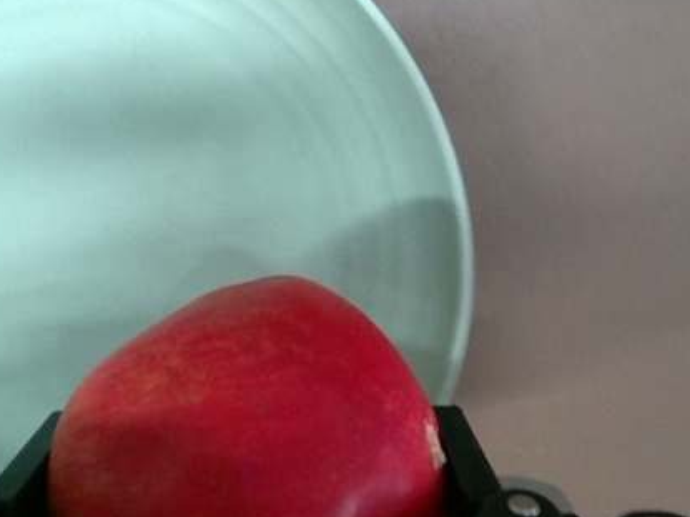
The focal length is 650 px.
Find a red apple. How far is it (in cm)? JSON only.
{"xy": [250, 448], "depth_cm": 11.1}
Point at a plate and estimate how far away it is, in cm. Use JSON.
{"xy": [80, 95], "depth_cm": 19.2}
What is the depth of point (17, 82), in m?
0.19
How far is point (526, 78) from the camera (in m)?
0.19
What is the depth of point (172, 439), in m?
0.11
